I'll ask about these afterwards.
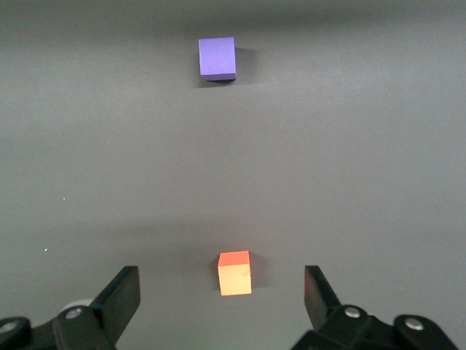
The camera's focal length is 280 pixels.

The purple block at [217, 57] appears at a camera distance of 0.484m.
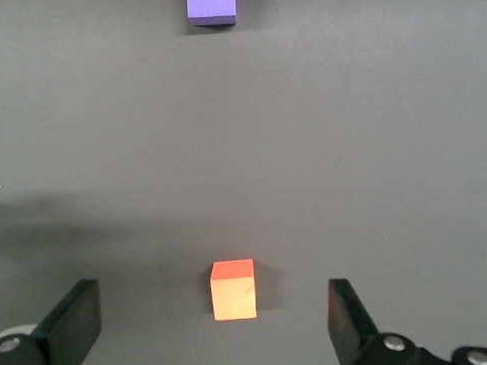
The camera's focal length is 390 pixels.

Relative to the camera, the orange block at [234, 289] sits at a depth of 0.552m.
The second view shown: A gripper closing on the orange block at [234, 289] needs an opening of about 0.066m.
